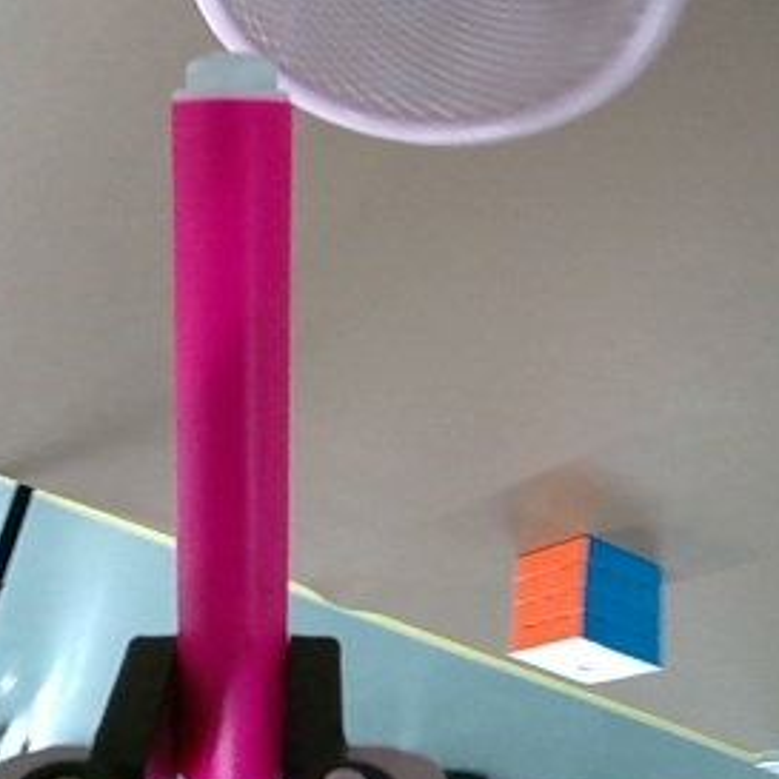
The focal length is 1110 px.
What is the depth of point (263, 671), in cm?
14.1
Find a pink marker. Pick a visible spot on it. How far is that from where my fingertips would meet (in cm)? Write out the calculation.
Where the fingertips would meet: pixel (230, 701), depth ≈ 16.4 cm
Pink marker: pixel (229, 115), depth ≈ 12.8 cm
Ahead = object depth − fingertip depth = 12.8 − 16.4 = -3.6 cm
Right of the fingertips ≈ 0.2 cm
Down from the fingertips ≈ -8.2 cm
Total distance = √(ahead² + right² + down²) = √((-3.6)² + 0.2² + (-8.2)²) = 9.0 cm
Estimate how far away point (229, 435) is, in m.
0.135
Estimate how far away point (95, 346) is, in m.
0.532
